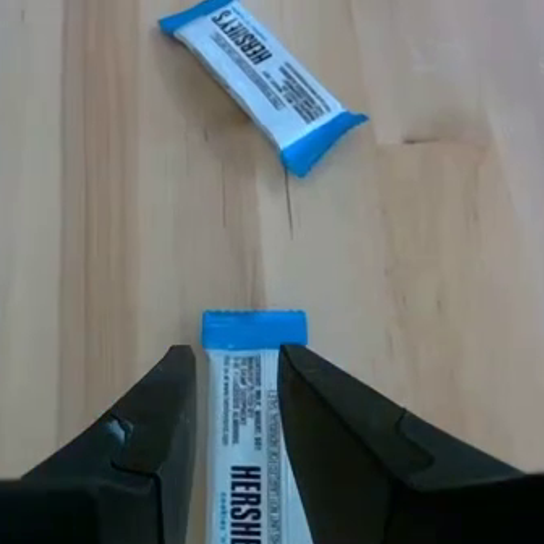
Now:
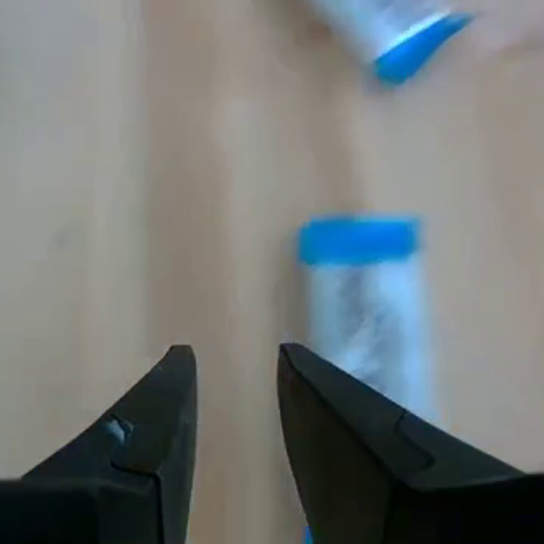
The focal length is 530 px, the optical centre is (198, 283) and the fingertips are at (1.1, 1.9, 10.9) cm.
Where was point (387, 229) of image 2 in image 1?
[279, 319]
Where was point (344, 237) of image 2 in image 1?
[239, 327]
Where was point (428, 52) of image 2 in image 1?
[324, 148]
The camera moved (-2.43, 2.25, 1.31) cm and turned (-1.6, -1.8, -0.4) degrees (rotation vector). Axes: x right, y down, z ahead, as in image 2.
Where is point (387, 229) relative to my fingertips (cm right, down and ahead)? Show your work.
Same point in image 1: (279, 319)
Lens distortion: small
With the camera's turn undone = (279, 319) rotated by (1.6, 1.8, 0.4) degrees = (296, 305)
Parallax in x = 296 − 387 = -91 px
Pixels from centre = 296 − 198 = 98 px
Depth = (focal length × move right − pixels from centre × move ahead) / parallax = (530 × (-2.43) − 98 × 1.31) / (-91) = (-1287.9 − 128.38) / (-91) = -1416.28 / (-91) = 15.6 cm
Right of the camera = (x − centre x) × depth / focal length = (387 − 198) × 15.6 / 530 = 5.6 cm
Down from the camera = (y − centre y) × depth / focal length = (229 − 283) × 15.6 / 530 = -1.6 cm
Offset = (right, down, depth) − fingertips = (5.6, -1.6, 15.6) − (1.1, 1.9, 10.9) = (4.5, -3.5, 4.7) cm
Between the fingers? no
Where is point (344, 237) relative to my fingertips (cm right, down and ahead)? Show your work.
Same point in image 1: (239, 327)
Lens distortion: small
With the camera's turn undone = (239, 327) rotated by (1.6, 1.8, 0.4) degrees = (255, 313)
Parallax in x = 255 − 344 = -89 px
Pixels from centre = 255 − 198 = 57 px
Depth = (focal length × move right − pixels from centre × move ahead) / parallax = (530 × (-2.43) − 57 × 1.31) / (-89) = (-1287.9 − 74.67) / (-89) = -1362.57 / (-89) = 15.3 cm
Right of the camera = (x − centre x) × depth / focal length = (344 − 198) × 15.3 / 530 = 4.2 cm
Down from the camera = (y − centre y) × depth / focal length = (237 − 283) × 15.3 / 530 = -1.3 cm
Offset = (right, down, depth) − fingertips = (4.2, -1.3, 15.3) − (1.1, 1.9, 10.9) = (3.1, -3.2, 4.4) cm
Between the fingers? no
